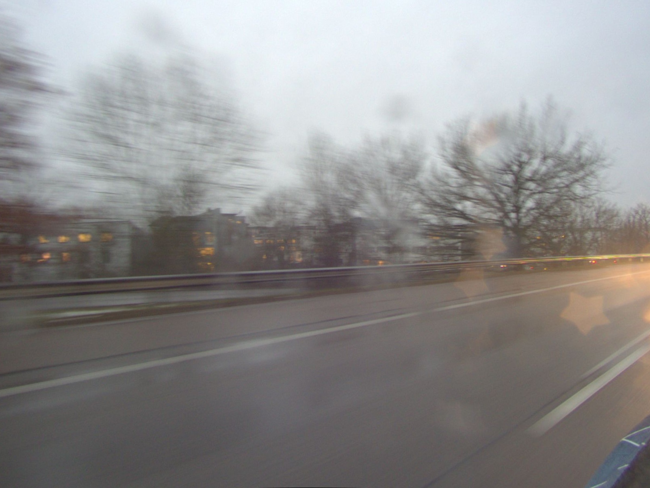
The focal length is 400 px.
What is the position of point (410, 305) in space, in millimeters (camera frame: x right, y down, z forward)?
(2060, 1424, 9790)

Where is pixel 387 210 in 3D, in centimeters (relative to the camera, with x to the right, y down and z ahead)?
(410, -212, 2668)

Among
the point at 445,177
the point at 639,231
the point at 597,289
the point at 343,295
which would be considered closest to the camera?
the point at 343,295

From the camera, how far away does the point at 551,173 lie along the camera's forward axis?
90.0 ft

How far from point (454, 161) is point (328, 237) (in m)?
11.1

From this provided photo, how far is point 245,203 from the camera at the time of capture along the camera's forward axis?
16.2 meters

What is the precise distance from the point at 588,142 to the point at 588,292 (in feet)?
67.1

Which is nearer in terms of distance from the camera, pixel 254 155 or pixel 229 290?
pixel 254 155

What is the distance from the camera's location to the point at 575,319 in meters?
8.16

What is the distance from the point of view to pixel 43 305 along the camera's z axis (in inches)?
737

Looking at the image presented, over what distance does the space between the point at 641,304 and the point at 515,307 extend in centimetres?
344

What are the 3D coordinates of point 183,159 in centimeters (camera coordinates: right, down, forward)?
(-506, -289, 1418)

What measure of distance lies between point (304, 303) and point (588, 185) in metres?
26.4

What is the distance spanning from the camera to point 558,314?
845cm

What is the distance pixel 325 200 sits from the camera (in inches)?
876

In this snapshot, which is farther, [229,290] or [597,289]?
[229,290]

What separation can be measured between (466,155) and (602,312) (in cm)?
1779

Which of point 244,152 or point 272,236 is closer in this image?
point 244,152

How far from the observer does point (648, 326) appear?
294 inches

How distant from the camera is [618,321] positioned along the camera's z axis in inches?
313

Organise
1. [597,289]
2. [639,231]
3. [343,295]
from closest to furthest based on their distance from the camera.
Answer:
1. [343,295]
2. [597,289]
3. [639,231]

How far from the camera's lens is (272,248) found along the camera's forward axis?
43.0 meters

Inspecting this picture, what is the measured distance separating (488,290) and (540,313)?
4.37m
